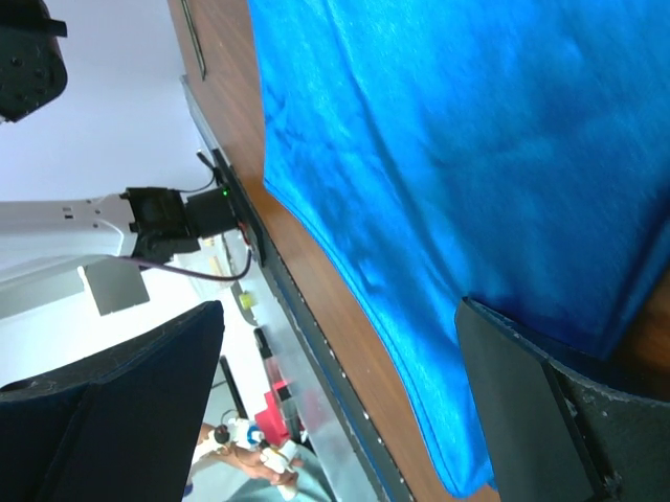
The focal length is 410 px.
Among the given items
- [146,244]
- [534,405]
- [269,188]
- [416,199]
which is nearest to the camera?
[534,405]

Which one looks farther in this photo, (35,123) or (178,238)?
(35,123)

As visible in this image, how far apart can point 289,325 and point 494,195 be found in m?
0.466

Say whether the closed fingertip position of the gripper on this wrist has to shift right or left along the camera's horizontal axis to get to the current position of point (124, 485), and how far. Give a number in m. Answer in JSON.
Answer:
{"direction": "left", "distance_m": 0.043}

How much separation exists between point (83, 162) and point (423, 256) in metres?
0.780

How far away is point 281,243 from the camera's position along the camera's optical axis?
0.440 metres

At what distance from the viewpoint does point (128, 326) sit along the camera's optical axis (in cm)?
240.4

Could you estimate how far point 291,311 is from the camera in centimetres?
49.7

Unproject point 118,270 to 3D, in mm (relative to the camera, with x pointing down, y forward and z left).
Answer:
(41, 1311, 720)

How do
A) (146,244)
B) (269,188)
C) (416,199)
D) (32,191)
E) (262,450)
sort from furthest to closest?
(262,450), (32,191), (146,244), (269,188), (416,199)

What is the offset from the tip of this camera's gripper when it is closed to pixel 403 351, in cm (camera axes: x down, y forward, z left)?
(2.9, 5.6, -3.1)

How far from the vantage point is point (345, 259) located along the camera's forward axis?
0.775 feet

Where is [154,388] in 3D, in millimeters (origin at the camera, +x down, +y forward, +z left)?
(31, 95, 44)

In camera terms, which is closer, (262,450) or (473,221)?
(473,221)

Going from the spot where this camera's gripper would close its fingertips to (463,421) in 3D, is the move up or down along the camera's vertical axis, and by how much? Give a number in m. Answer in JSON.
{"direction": "down", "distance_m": 0.053}

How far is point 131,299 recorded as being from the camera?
1.294m

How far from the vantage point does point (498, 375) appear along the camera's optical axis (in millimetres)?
113

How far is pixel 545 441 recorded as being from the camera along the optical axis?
3.39 inches

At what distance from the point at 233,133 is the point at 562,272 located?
1.398 feet

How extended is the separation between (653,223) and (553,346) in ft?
0.118

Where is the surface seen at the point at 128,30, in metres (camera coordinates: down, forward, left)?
(-0.345, 0.619, 0.327)

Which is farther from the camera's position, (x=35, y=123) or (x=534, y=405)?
(x=35, y=123)

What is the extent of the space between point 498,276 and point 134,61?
2.387ft

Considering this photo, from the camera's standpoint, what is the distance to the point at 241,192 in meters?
0.545

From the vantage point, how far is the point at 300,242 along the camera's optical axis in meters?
0.355

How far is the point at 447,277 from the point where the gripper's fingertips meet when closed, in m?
0.041

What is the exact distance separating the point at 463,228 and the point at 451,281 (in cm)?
2.5
